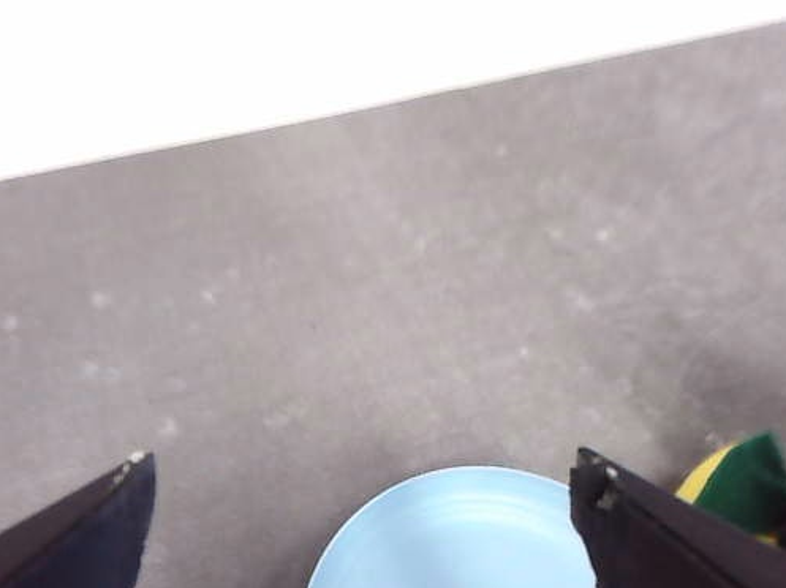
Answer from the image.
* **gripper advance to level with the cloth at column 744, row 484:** 8.2in
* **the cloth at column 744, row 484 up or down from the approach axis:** down
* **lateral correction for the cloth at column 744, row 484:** right
